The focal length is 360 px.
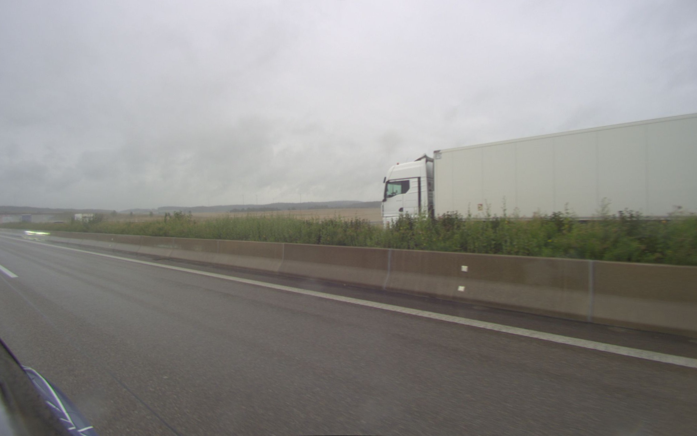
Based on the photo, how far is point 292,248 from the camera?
381 inches

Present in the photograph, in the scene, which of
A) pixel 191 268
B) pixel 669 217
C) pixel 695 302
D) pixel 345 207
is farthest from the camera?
pixel 191 268

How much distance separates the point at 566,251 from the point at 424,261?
234 centimetres

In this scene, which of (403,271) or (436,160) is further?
(436,160)

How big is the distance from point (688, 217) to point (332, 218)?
9.87 meters

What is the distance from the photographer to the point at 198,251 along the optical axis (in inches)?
517

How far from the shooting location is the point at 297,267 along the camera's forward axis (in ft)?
30.6

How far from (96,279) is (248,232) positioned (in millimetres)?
4296

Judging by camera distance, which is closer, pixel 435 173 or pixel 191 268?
pixel 191 268

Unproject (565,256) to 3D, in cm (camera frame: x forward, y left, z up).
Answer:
(570, -350, -61)

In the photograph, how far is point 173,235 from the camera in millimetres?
14940

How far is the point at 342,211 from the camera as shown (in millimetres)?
9621

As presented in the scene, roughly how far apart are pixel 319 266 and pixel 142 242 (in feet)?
38.4

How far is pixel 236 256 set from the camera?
11.3 metres

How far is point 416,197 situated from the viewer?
1583 centimetres

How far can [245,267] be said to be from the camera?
35.6ft

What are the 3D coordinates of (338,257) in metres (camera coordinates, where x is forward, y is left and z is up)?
(8.45, 0.12, -0.91)

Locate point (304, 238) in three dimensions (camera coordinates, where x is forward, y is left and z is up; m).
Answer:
(10.12, 1.08, -0.60)

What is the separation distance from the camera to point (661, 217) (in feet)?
34.1

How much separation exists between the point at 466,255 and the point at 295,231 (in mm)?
5327

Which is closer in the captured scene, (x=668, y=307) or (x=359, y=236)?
(x=668, y=307)

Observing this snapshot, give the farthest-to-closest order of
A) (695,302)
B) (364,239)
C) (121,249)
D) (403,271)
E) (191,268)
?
(121,249) > (191,268) > (364,239) > (403,271) > (695,302)

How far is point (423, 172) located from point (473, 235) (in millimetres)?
9261
